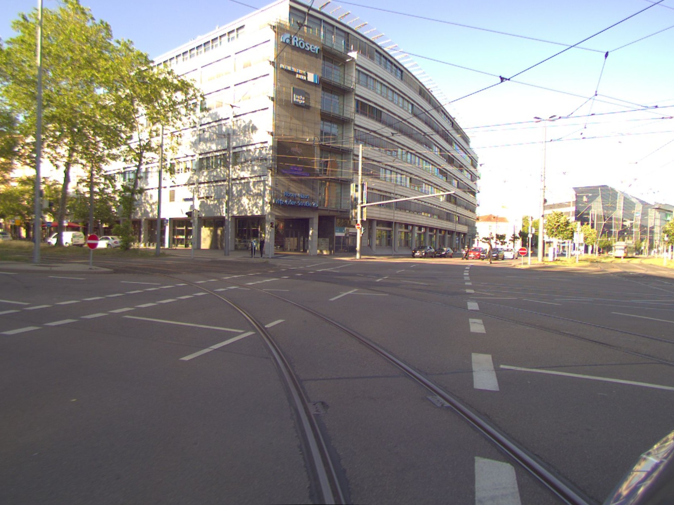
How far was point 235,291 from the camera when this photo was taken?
11.6 meters

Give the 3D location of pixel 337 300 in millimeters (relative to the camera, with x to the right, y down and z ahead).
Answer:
(-5, 1137, 10374)

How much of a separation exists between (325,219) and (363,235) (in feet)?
18.5

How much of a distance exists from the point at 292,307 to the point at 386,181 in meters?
44.2

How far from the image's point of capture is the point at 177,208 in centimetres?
5010

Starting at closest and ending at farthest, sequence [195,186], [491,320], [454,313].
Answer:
[491,320], [454,313], [195,186]

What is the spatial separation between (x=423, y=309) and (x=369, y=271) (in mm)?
11418

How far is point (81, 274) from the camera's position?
14725 mm

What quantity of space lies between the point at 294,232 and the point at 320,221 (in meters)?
3.30

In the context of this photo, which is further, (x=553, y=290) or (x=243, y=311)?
(x=553, y=290)

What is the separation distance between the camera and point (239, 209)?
43.5m

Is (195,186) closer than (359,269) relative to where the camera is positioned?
No

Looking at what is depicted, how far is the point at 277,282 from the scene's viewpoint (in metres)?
14.2

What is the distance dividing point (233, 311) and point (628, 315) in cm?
856

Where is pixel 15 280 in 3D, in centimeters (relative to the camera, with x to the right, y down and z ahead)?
(-1002, 83, 1261)

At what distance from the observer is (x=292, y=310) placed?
878 cm

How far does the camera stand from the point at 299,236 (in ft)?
164

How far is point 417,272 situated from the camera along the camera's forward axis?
71.4 feet

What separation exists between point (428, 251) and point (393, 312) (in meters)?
42.8

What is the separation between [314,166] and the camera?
42.2m

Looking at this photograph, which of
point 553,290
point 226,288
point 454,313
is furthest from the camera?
point 553,290

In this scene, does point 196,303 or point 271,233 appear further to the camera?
point 271,233

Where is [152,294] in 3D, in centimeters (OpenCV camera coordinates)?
(-474, 103, 1055)
